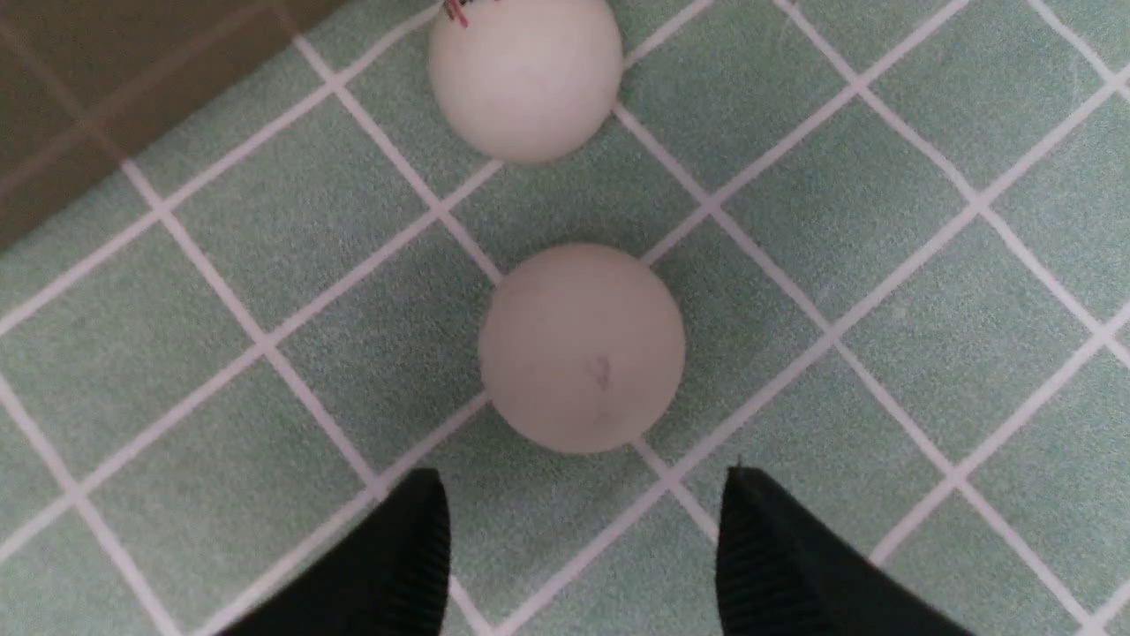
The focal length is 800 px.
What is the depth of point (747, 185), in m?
0.18
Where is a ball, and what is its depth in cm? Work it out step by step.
Position in the image: (583, 341)
Edges: (581, 244), (581, 453)
Size in pixels = 453 - 244 = 209 px
True size ≈ 3.7 cm
Depth = focal length × true size / size in pixels = 800 × 3.7 / 209 = 14.2 cm
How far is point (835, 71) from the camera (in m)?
0.19
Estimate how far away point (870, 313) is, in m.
0.17
